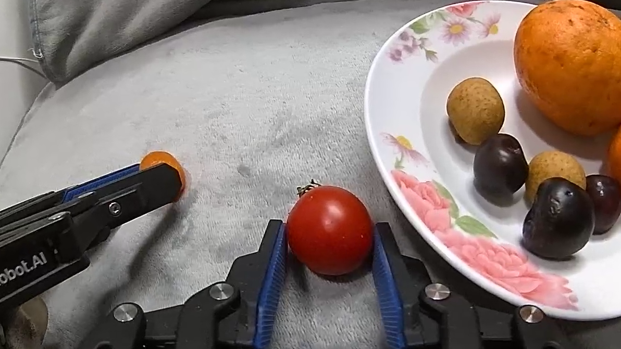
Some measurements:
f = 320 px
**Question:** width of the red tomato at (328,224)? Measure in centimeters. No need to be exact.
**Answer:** 3 centimeters

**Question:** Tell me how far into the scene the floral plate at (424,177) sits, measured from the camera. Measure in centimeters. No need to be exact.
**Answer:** 11 centimeters

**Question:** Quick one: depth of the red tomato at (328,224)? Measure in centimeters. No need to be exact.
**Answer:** 10 centimeters

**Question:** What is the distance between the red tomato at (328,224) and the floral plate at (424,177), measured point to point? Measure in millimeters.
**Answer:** 38 millimeters

